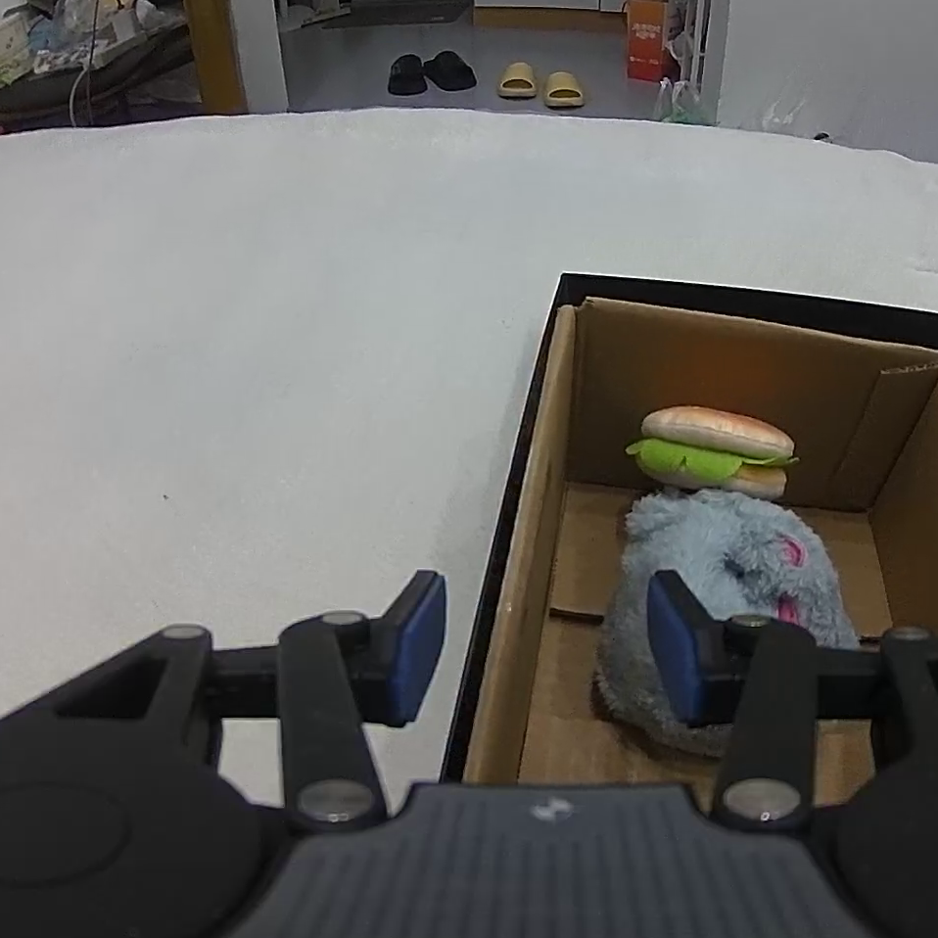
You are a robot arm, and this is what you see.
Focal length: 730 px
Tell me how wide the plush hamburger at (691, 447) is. 0.028 m.
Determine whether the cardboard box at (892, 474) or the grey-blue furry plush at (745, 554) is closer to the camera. The grey-blue furry plush.
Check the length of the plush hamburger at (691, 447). 0.054 m.
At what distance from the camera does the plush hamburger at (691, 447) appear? 0.257 m.
